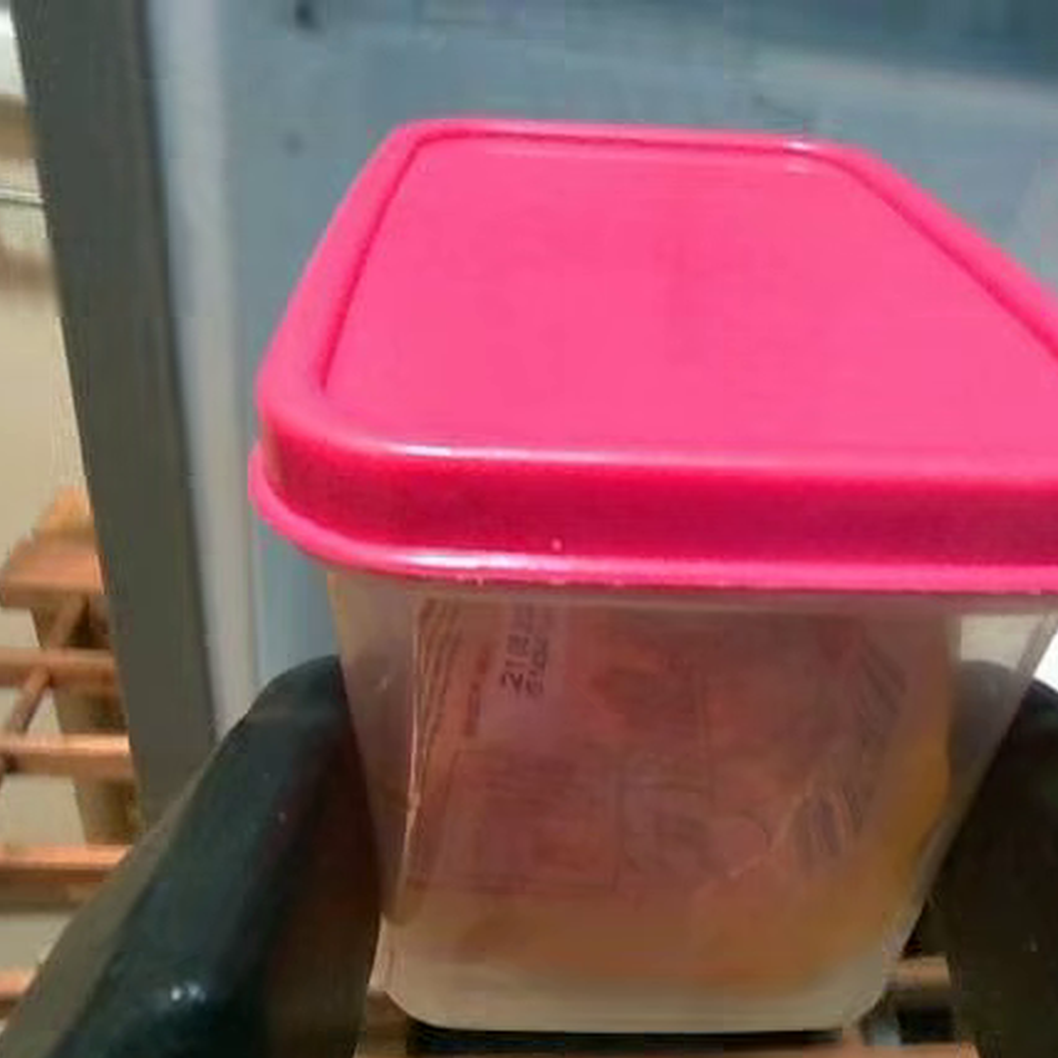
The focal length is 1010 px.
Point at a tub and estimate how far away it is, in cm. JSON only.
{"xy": [690, 595], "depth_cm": 6.2}
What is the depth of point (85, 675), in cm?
39.0
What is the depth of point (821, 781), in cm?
8.5
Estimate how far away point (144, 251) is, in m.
0.190
